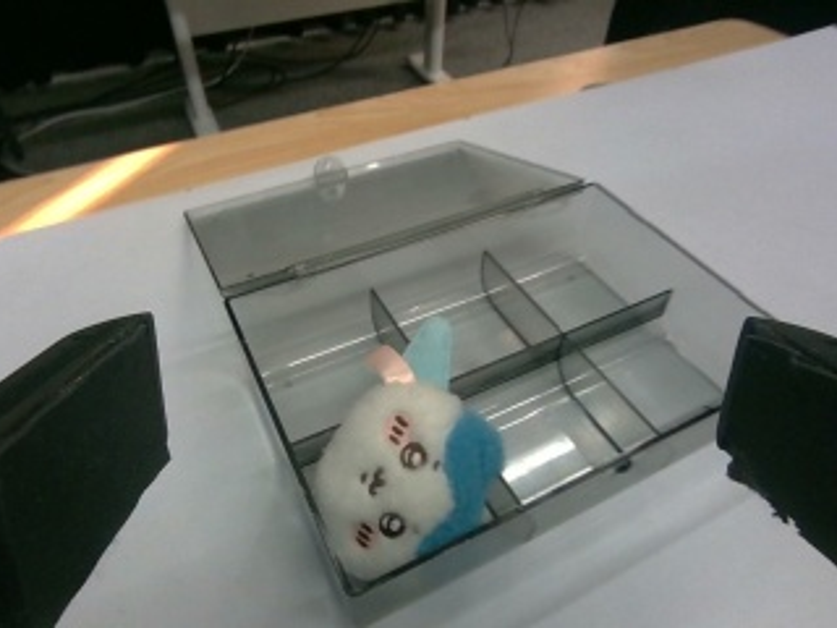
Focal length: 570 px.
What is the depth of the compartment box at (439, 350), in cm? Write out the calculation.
Actual size ≈ 18.6 cm
Opposite edges: (273, 418), (683, 252)
Size in pixels = √((683 − 273)² + (418 − 252)²) = 442 px
Depth = focal length × actual size ÷ size in pixels = 570 × 18.6 ÷ 442 = 24.0 cm
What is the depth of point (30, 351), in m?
0.261
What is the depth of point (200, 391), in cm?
24.5
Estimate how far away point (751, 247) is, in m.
0.310
